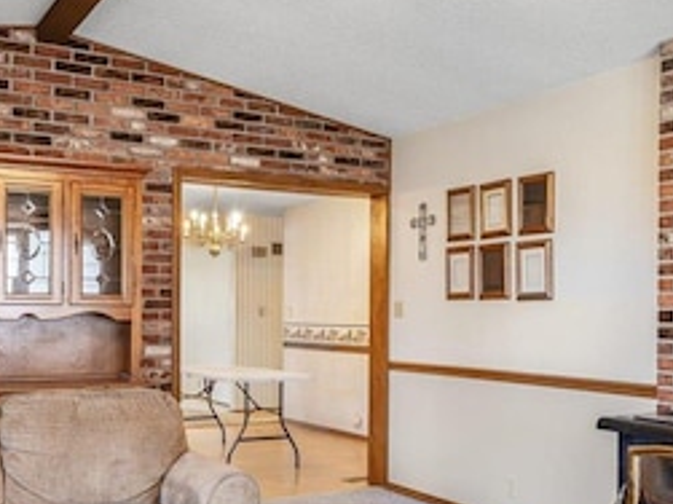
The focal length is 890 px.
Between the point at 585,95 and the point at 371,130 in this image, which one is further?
the point at 371,130

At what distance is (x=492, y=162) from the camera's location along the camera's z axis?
197 inches

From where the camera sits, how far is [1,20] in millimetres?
4623

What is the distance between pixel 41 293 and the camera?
15.0 feet

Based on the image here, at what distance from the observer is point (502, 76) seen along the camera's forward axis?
15.0ft

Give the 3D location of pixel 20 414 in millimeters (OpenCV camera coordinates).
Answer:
(-1218, 629, 3381)

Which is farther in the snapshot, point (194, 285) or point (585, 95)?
point (194, 285)

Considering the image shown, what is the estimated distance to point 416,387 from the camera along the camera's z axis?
5575 millimetres

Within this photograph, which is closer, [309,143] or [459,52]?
[459,52]

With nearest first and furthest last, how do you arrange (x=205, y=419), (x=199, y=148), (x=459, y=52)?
(x=459, y=52) < (x=199, y=148) < (x=205, y=419)

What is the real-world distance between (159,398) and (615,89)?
2.53 meters

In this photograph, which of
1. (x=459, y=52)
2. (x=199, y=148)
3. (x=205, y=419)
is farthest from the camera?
(x=205, y=419)

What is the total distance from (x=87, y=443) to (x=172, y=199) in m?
1.99

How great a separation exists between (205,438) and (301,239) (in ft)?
7.69

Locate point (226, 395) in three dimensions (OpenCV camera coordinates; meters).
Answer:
(-1.30, 1.72, 10.46)

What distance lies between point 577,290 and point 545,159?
2.33 ft

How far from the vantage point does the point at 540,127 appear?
185 inches

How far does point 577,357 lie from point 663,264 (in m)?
0.73

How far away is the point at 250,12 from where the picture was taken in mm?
4266

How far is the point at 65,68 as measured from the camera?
490 centimetres

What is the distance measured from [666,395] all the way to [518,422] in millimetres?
1054

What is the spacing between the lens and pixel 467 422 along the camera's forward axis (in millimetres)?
5097

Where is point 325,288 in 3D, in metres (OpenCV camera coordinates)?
(-0.10, 0.37, 8.61)
